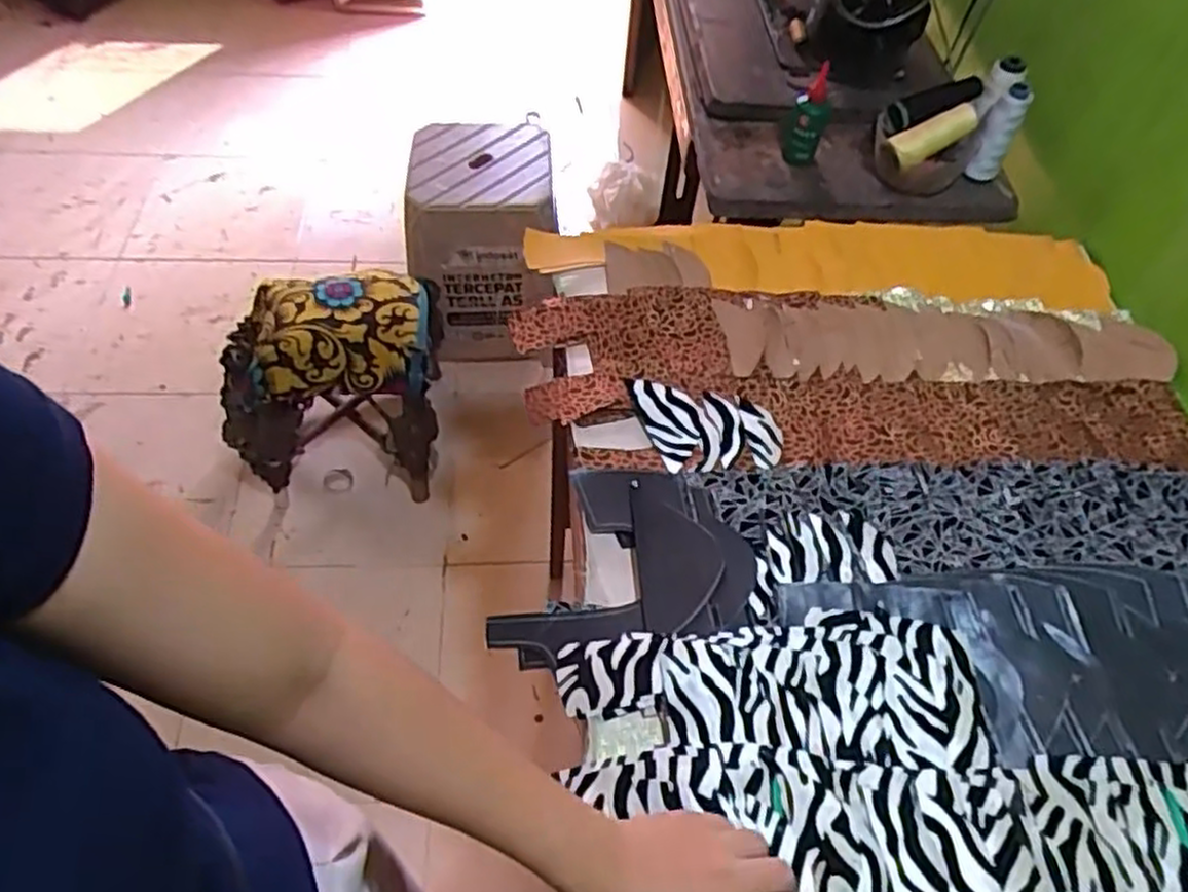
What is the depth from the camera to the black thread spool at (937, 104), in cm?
93.9
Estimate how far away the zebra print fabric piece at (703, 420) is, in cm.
71.9
